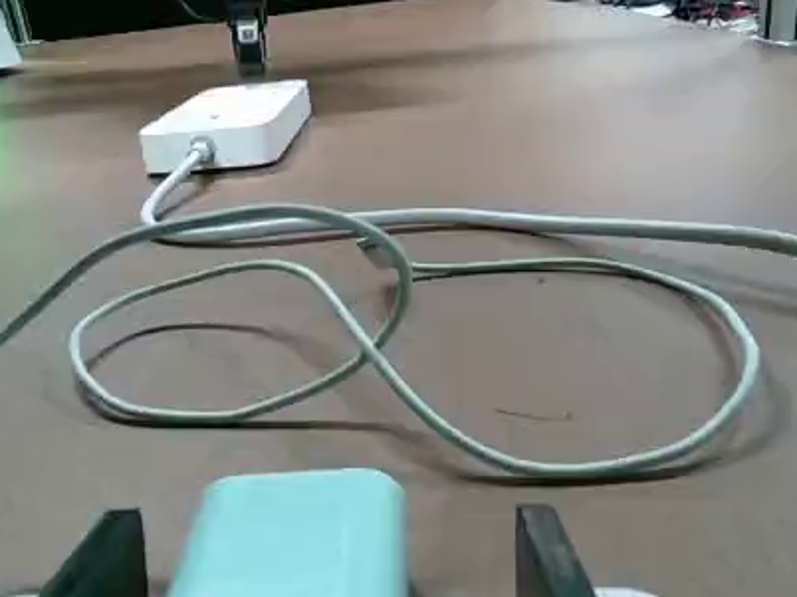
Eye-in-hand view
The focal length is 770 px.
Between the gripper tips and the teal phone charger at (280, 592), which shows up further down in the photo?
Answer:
The teal phone charger at (280, 592)
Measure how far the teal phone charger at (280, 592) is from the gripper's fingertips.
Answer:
Around 0.032 m
